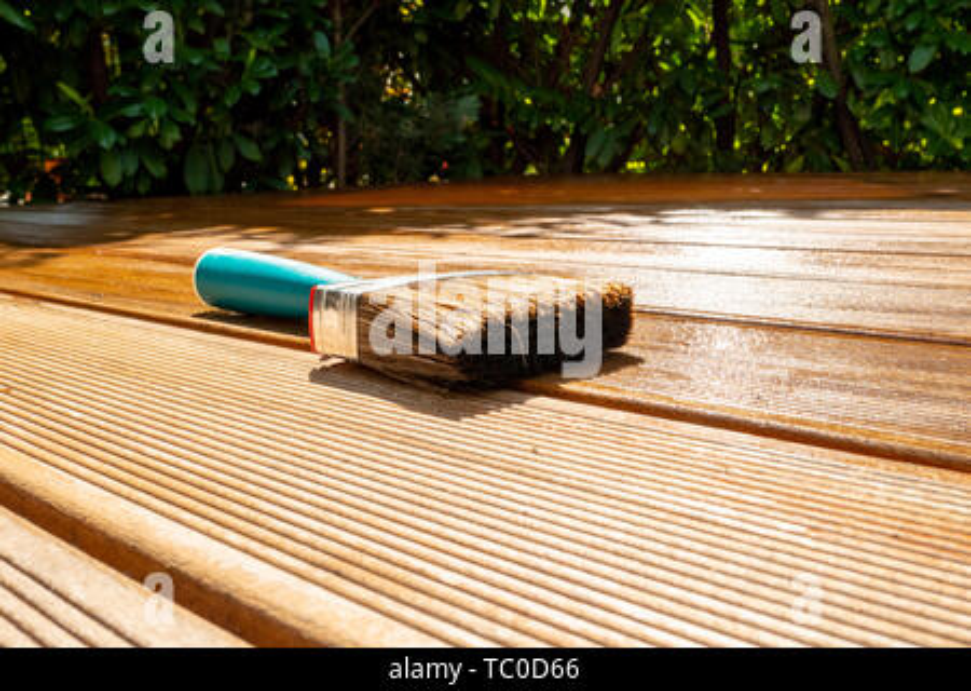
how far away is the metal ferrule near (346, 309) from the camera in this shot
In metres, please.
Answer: 0.548
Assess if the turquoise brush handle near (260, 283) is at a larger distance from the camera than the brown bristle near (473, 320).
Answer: Yes
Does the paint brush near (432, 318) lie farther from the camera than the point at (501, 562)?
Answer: Yes
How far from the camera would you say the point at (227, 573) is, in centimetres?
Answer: 37.7
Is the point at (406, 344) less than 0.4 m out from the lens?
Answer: No
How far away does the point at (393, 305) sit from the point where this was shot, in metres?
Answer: 0.538
